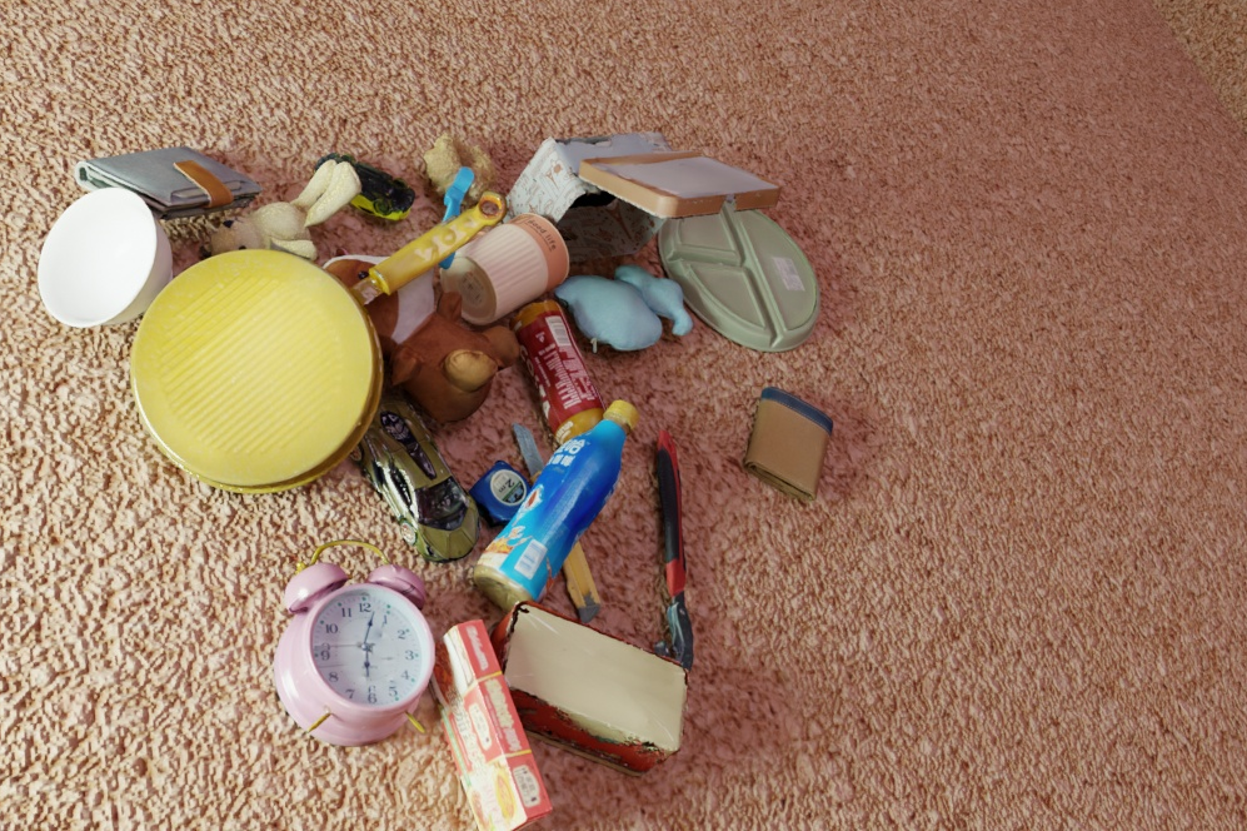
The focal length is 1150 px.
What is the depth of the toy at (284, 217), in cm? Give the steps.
Opposite edges: (211, 254), (356, 170)
Physical size parallel to the image plane ≈ 15.4 cm
Size in pixels = sqrt((356 - 211)^2 + (254 - 170)^2) = 168 px
Depth = focal length * physical size / size in pixels = 1150 * 15.4 / 168 = 105.4 cm
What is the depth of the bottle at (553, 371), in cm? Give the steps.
Opposite edges: (527, 304), (583, 432)
Physical size parallel to the image plane ≈ 13.6 cm
Size in pixels = sqrt((583 - 527)^2 + (432 - 304)^2) = 140 px
Depth = focal length * physical size / size in pixels = 1150 * 13.6 / 140 = 111.7 cm
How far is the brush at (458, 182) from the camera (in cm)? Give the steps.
Opposite edges: (442, 133), (468, 206)
Physical size parallel to the image plane ≈ 7.8 cm
Size in pixels = sqrt((468 - 442)^2 + (206 - 133)^2) = 77 px
Depth = focal length * physical size / size in pixels = 1150 * 7.8 / 77 = 116.5 cm
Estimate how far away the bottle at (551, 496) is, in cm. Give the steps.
Opposite edges: (632, 404), (491, 601)
Physical size parallel to the image plane ≈ 21.3 cm
Size in pixels = sqrt((632 - 491)^2 + (601 - 404)^2) = 242 px
Depth = focal length * physical size / size in pixels = 1150 * 21.3 / 242 = 101.2 cm
